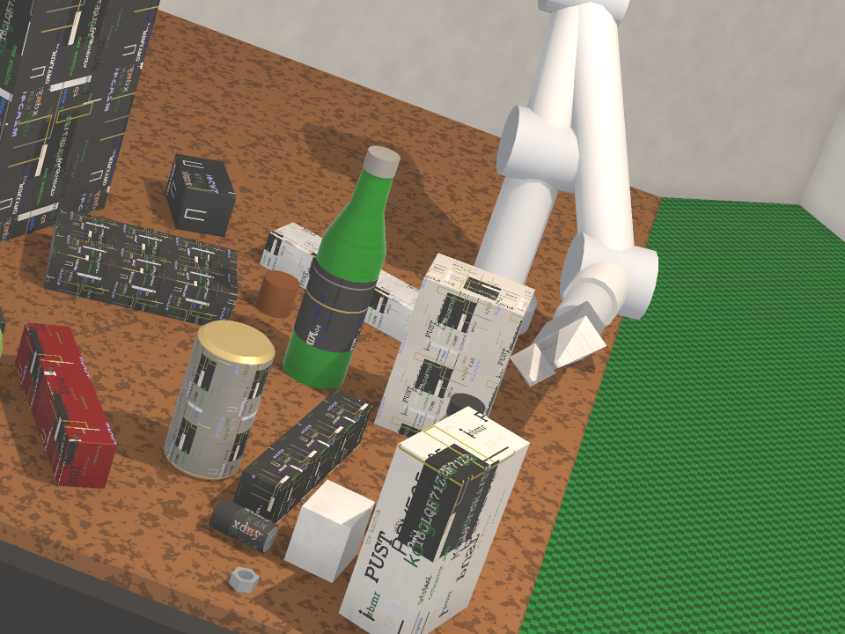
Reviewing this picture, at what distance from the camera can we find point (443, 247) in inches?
96.54

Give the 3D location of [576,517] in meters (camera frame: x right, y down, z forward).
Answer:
(0.271, 0.353, 3.979)

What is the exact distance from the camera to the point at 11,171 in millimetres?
2107

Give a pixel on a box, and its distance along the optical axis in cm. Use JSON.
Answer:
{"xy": [303, 456], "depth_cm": 188.7}

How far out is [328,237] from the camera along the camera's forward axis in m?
2.040

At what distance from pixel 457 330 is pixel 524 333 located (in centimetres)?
32.7

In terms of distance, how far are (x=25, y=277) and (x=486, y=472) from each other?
59.0 cm

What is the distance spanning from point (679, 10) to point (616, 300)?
311.5 centimetres

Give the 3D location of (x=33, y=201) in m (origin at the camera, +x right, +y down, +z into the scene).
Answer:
(-0.373, -0.111, 2.164)

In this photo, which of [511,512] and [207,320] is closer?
[511,512]

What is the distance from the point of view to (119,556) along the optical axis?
1.755 metres

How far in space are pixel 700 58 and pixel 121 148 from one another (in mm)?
3051

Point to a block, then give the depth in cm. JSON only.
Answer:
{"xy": [329, 531], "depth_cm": 179.7}

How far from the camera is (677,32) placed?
5.208m

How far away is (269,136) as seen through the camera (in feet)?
8.458

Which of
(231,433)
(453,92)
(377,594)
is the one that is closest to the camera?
(377,594)

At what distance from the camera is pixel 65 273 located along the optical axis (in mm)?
2092

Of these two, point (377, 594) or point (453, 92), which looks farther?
point (453, 92)

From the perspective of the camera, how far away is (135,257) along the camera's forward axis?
2120 mm
